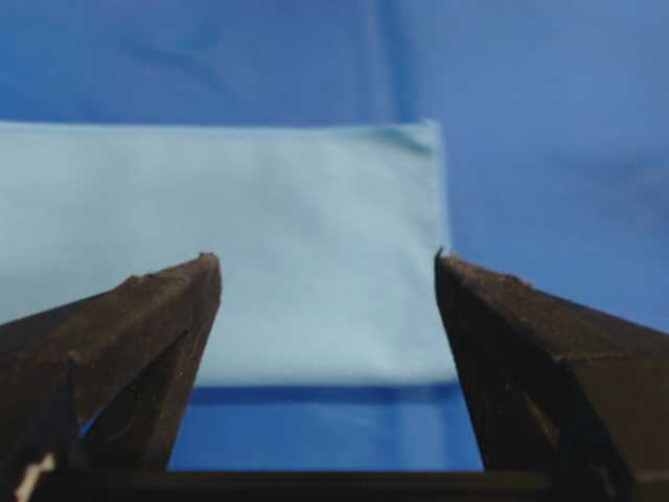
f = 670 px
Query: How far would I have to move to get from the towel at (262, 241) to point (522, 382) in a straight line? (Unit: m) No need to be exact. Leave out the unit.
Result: 0.23
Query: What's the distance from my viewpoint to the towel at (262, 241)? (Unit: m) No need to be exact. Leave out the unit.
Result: 0.33
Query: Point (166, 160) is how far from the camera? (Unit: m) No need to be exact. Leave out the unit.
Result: 0.35
